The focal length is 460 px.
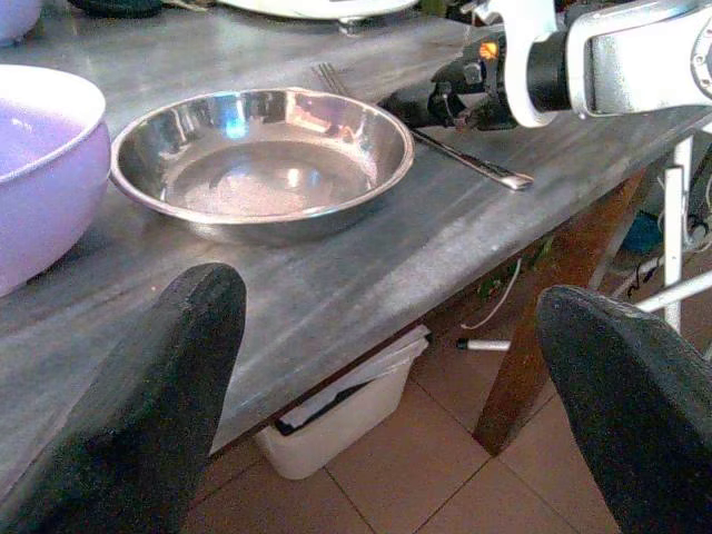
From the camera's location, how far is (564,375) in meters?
0.089

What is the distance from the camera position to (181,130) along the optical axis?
273mm

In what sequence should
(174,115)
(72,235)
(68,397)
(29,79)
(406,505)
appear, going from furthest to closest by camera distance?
(406,505) > (174,115) > (29,79) > (72,235) > (68,397)

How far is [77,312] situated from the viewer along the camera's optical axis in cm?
18.6

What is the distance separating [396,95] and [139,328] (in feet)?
1.025

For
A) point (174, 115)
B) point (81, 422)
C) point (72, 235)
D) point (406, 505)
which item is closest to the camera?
point (81, 422)

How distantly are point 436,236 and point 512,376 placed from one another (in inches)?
23.12

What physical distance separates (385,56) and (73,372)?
1.431ft

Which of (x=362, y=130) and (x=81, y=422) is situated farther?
(x=362, y=130)

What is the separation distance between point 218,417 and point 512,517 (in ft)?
2.927

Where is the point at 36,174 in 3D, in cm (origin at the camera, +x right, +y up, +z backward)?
(-10.8, 3.0, -14.7)

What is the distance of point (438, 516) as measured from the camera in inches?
31.74

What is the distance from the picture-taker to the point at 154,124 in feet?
0.858

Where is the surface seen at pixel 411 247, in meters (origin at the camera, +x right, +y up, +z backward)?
(0.025, 0.009, -0.231)

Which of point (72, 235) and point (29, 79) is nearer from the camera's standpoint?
point (72, 235)

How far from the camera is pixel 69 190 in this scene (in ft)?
0.549

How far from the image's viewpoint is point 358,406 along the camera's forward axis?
2.605 feet

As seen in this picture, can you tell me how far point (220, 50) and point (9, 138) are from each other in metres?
0.317

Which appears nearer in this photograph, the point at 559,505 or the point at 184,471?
the point at 184,471

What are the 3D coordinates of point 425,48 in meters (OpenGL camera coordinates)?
(0.074, 0.250, -0.516)

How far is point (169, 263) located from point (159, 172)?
0.218ft

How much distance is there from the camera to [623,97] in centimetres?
24.4

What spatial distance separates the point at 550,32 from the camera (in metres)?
0.266
